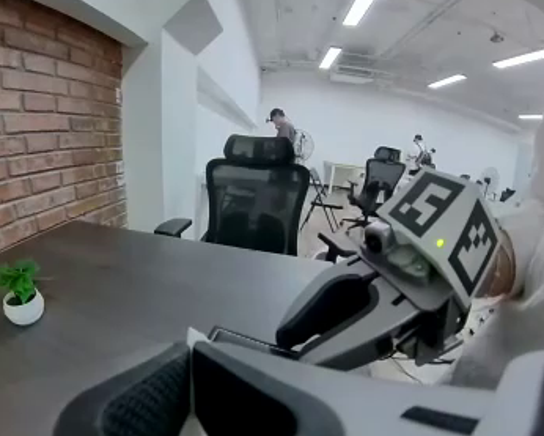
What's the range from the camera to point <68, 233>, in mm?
Roughly 505 millimeters.

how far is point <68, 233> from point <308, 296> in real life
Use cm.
Roughly 66.6 centimeters.

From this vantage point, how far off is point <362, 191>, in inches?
Roughly 123.6 inches.

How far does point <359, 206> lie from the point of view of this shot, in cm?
Roughly 307.7 centimeters.

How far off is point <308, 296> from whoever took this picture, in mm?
Roughly 229 millimeters.

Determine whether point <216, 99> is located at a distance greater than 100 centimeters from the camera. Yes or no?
Yes.

